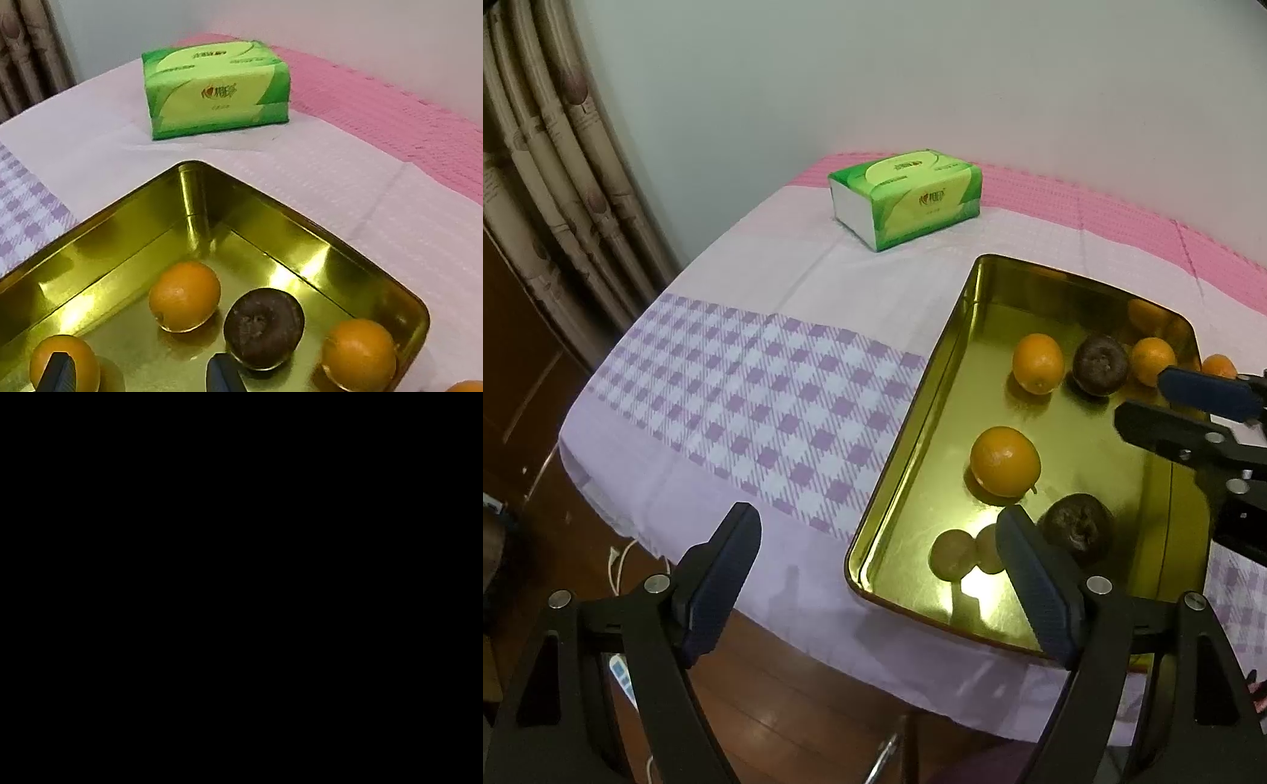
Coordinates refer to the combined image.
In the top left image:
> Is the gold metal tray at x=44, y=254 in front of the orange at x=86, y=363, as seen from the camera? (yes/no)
no
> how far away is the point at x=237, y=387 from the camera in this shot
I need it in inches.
About 3.5 inches.
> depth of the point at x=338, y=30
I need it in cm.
Roughly 46.3 centimeters from the viewpoint.
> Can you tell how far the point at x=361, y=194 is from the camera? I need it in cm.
The point at x=361, y=194 sits about 28.9 centimeters away.
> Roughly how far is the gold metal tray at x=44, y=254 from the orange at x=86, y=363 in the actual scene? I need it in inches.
2.7 inches
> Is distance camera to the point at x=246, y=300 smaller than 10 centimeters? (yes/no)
no
